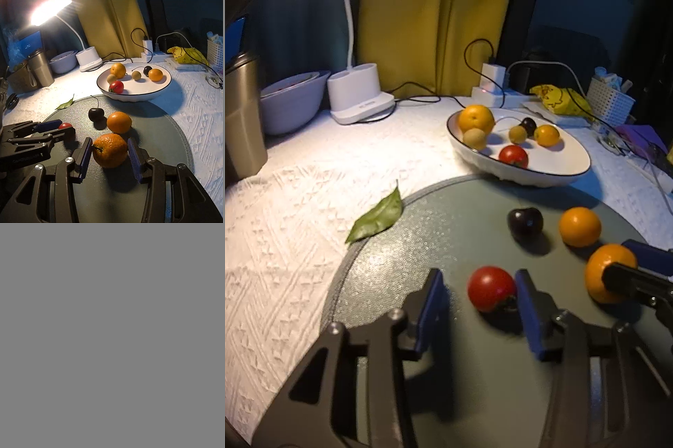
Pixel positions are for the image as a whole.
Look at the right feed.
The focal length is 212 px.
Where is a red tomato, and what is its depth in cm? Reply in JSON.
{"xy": [492, 289], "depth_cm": 10.7}
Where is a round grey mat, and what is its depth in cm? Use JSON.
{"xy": [417, 248], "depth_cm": 14.2}
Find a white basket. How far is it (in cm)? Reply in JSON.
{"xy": [610, 100], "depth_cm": 36.3}
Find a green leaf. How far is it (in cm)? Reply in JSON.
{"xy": [377, 219], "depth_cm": 15.0}
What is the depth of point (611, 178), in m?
0.270
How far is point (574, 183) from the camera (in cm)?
23.5
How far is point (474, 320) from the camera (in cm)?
11.7
